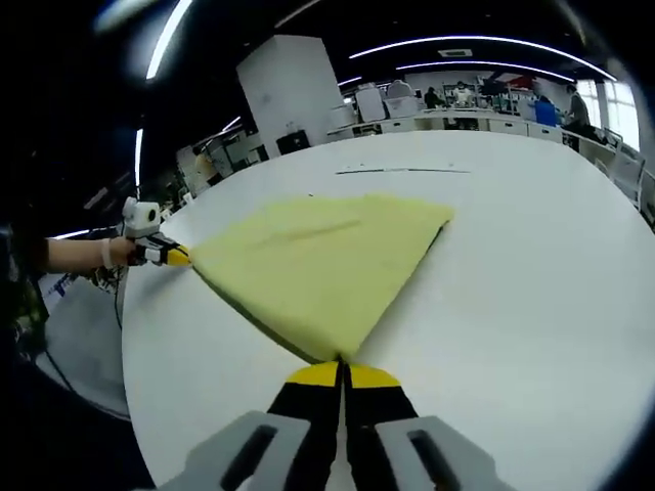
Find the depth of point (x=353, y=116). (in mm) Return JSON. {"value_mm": 2111}
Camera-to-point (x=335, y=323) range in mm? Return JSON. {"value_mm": 135}
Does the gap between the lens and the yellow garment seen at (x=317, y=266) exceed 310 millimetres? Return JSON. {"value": false}
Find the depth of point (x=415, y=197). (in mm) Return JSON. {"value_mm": 268}
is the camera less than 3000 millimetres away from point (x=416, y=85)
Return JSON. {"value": false}
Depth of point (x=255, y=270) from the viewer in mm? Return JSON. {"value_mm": 223}
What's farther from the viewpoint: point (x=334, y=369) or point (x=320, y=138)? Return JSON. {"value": "point (x=320, y=138)"}
